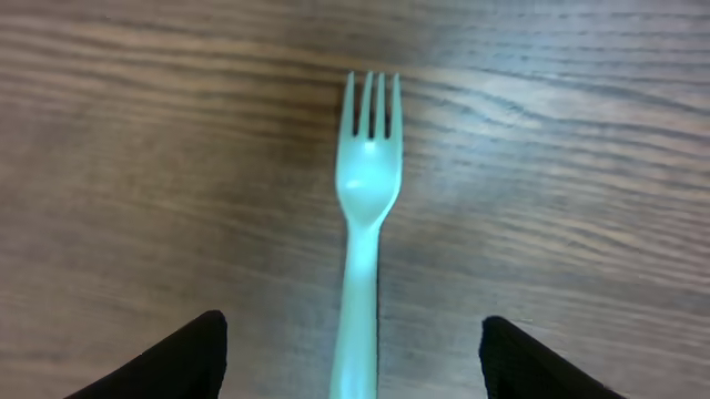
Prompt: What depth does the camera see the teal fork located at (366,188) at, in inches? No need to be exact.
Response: about 5 in

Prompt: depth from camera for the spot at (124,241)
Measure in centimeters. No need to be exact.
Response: about 16 cm

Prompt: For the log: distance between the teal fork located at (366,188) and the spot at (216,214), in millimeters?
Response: about 68 mm

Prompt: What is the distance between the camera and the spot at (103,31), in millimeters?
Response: about 145 mm

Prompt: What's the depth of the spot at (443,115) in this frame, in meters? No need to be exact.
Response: about 0.14 m

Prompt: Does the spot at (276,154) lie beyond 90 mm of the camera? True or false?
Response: true

